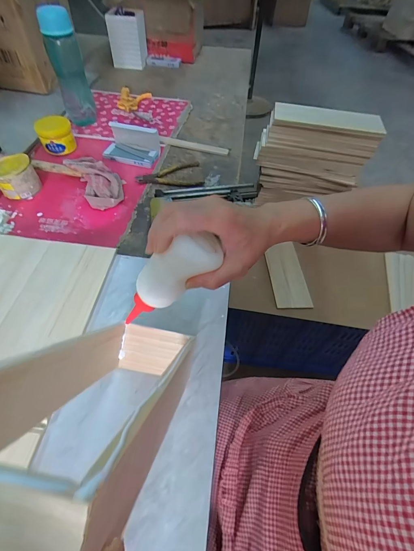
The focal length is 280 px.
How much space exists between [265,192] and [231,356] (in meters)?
0.595

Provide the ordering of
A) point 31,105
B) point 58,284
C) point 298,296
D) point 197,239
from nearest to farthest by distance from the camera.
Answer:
point 197,239 < point 58,284 < point 298,296 < point 31,105

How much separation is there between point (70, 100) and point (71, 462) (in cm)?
87.8

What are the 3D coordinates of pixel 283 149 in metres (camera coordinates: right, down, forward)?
(0.207, -0.343, 0.755)

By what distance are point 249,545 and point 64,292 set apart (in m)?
0.404

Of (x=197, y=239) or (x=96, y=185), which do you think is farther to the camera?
(x=96, y=185)

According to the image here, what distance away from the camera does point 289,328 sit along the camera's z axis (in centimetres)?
84.1

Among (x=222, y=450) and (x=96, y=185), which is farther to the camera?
(x=96, y=185)

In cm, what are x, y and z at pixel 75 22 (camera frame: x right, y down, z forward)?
(-62.8, -121.4, 133.2)

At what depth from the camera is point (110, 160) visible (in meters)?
0.678

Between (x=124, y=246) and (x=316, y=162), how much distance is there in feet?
1.904

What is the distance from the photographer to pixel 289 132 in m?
0.728

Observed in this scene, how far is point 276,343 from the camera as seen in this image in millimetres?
911

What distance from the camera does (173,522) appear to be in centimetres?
27.7

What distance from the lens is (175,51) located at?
1.148 m

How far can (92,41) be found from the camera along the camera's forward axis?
46.69 inches

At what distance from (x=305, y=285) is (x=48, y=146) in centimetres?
73.8

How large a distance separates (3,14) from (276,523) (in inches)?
49.06

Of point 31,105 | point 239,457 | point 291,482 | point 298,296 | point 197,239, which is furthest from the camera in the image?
point 31,105

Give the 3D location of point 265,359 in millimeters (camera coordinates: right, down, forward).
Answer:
(210, 305, 1004)

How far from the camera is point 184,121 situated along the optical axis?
0.821 metres

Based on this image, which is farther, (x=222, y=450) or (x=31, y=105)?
(x=31, y=105)

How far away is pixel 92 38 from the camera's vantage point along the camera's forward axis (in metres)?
1.198
